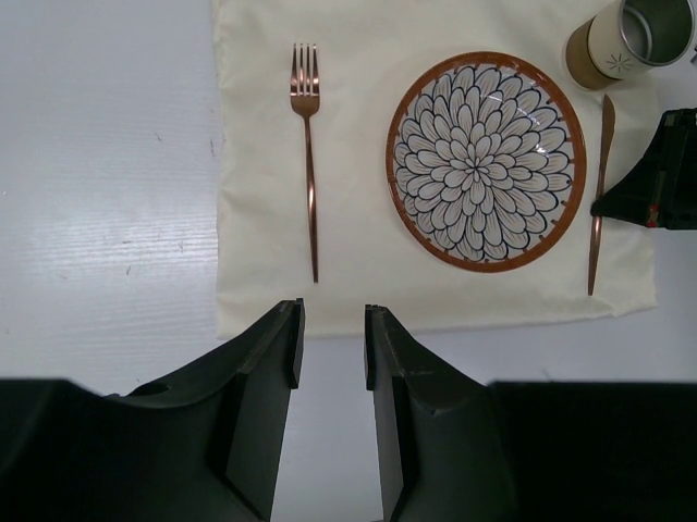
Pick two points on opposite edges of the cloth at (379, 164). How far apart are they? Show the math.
True size ≈ 38.6 cm
Edge pixels: (222, 169), (598, 158)
Apparent size = √((598 − 222)² + (169 − 158)²) = 376 px
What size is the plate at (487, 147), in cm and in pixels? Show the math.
True size ≈ 20.3 cm
Edge pixels: (486, 52), (486, 271)
Apparent size = 271 − 52 = 219 px
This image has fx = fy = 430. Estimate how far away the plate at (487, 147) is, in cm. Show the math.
Distance from the camera = focal length × true size / apparent size = 430 × 20.3 / 219 = 39.9 cm
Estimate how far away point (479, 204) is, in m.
0.428
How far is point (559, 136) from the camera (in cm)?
42.3
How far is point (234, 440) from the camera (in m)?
0.075
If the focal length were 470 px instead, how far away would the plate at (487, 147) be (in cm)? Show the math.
Distance from the camera = focal length × true size / apparent size = 470 × 20.3 / 219 = 43.6 cm
